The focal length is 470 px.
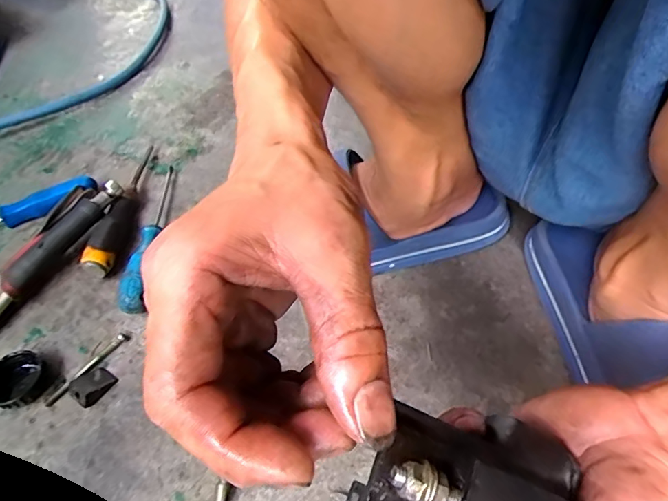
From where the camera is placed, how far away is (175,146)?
1.905 ft

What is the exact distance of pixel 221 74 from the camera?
2.295ft

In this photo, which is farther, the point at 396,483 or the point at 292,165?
the point at 292,165

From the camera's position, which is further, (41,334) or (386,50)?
(41,334)

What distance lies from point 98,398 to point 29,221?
244 mm

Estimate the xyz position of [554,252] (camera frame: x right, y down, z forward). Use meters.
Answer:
(0.186, 0.002, 0.398)

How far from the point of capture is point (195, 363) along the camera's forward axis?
0.435ft

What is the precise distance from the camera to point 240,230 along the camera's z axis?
0.15 metres

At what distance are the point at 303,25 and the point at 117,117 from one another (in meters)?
0.49

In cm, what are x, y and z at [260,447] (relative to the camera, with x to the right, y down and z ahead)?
(-2.1, 5.5, 13.1)

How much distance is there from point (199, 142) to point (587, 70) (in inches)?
18.47

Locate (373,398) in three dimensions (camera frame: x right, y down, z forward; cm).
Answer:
(1.2, 4.4, 14.1)

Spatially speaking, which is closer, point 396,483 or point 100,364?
point 396,483

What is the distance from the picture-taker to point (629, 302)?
0.961 feet

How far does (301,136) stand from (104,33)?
2.603 feet

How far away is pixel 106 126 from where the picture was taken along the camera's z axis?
0.62 m

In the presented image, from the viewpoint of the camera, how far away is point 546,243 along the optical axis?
40.7 centimetres

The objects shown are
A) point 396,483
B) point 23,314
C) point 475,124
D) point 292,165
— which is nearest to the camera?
point 396,483

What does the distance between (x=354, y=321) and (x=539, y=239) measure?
0.33 m

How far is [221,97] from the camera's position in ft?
2.11

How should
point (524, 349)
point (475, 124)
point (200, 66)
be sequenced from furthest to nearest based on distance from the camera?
1. point (200, 66)
2. point (524, 349)
3. point (475, 124)

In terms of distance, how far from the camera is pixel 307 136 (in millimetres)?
193

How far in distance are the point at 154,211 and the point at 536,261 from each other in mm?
381
